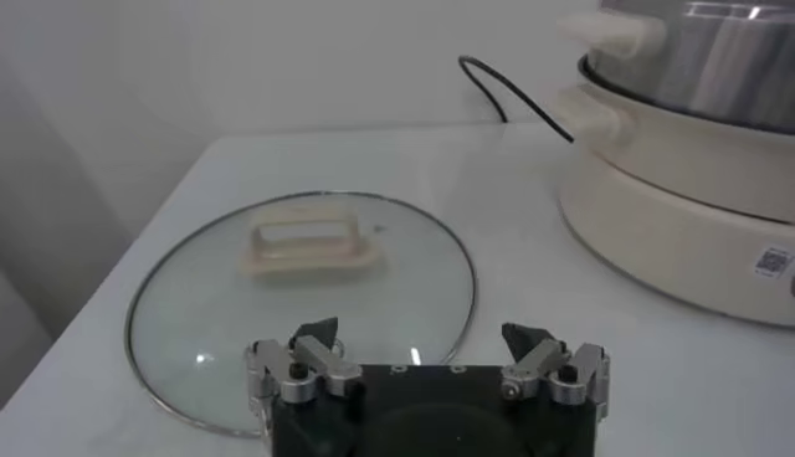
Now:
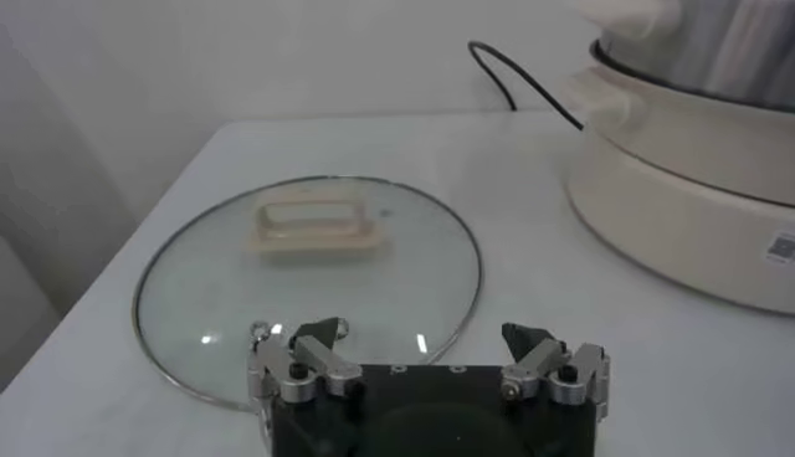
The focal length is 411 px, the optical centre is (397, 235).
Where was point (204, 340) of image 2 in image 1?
[198, 360]
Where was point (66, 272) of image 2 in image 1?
[57, 290]
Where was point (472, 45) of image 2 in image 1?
[463, 60]
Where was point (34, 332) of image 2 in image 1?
[23, 352]
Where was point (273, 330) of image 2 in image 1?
hidden
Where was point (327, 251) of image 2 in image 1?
[321, 269]
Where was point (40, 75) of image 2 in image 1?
[32, 93]
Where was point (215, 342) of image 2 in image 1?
[209, 362]
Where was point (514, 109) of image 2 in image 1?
[506, 122]
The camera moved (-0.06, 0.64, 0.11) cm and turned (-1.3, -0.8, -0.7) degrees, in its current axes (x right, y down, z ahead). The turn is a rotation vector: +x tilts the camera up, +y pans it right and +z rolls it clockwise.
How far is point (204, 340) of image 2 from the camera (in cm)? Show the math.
In image 1: (198, 360)
Lens distortion: small
With the camera's turn undone = (198, 360) rotated by (1.3, 0.8, 0.7) degrees = (205, 347)
Parallax in y = 347 - 340 = 7 px, too small to triangulate
Depth: about 27.9 cm
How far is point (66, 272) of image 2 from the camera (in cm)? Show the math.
In image 1: (57, 290)
Lens distortion: small
With the camera's turn undone = (57, 290) rotated by (1.3, 0.8, 0.7) degrees = (67, 276)
Parallax in y = 276 - 272 = 4 px, too small to triangulate
Depth: about 73.3 cm
